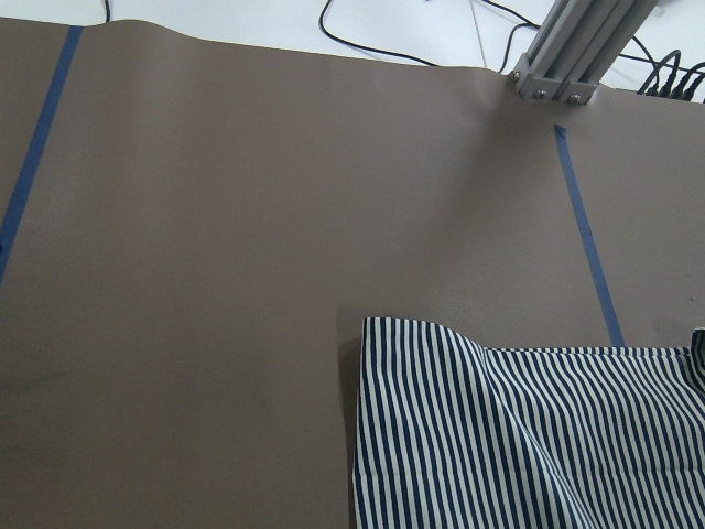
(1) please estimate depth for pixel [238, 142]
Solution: About 0.378 m from the camera.
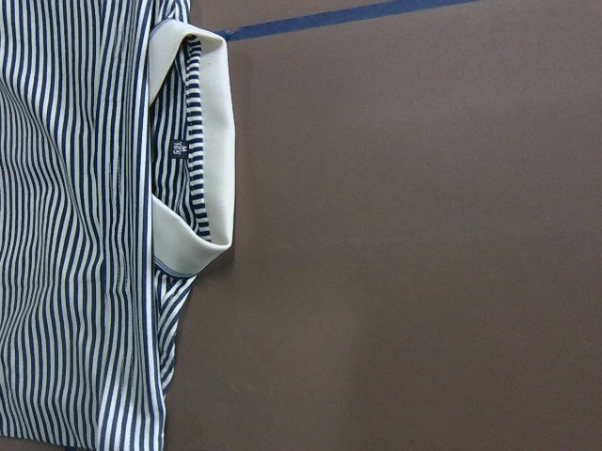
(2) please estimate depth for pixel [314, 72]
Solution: About 0.307 m from the camera.
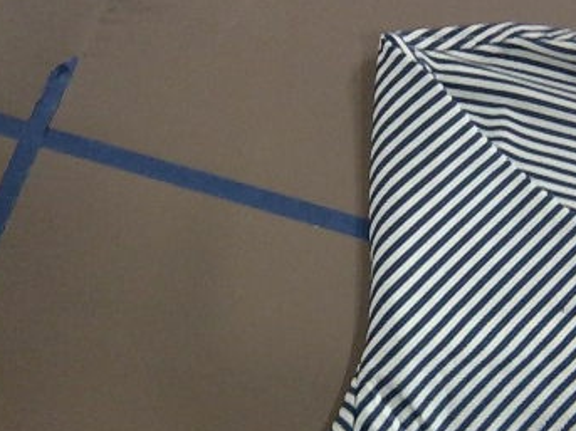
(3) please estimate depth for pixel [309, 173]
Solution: About 0.359 m from the camera.
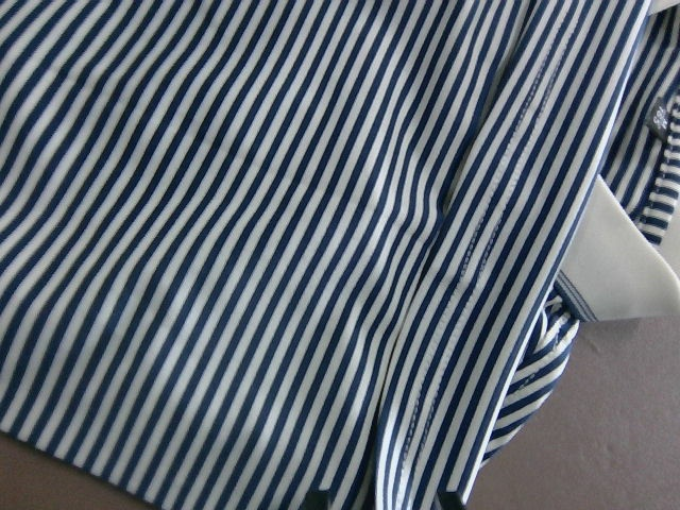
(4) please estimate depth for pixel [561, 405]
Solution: About 0.194 m from the camera.
